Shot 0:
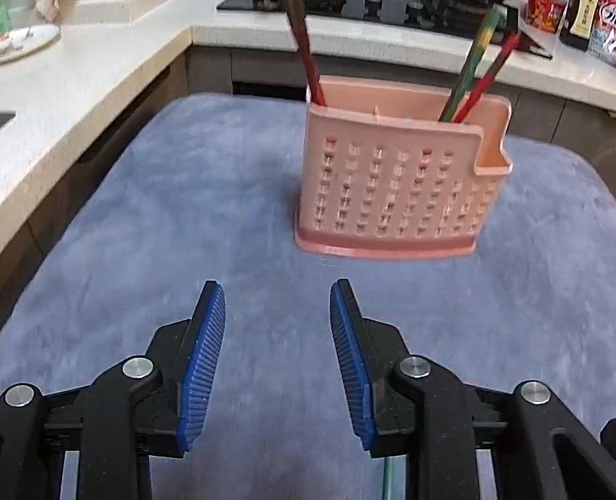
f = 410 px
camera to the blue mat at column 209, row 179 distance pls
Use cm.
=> around 43.1 cm
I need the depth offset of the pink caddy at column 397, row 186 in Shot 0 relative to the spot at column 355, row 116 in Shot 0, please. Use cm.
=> around 4.6 cm
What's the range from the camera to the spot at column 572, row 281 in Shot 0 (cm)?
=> around 37.1 cm
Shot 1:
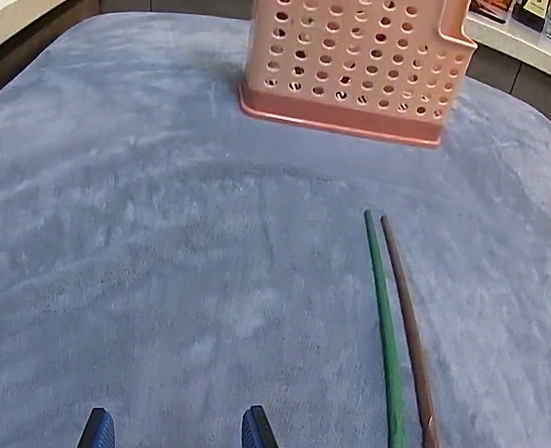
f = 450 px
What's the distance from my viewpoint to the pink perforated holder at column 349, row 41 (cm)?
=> around 31.5 cm
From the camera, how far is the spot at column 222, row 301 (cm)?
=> around 21.5 cm
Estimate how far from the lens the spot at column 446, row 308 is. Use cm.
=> around 24.8 cm
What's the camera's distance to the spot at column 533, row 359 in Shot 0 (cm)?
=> around 31.0 cm
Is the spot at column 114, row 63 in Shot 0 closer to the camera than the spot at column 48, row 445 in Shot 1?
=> no
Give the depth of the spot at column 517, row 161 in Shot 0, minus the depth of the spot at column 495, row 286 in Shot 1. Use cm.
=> 24.4 cm
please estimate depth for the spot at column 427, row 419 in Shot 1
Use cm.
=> around 19.0 cm
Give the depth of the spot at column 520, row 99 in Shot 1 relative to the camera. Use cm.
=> around 80.8 cm
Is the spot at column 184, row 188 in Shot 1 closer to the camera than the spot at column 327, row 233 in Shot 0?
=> yes
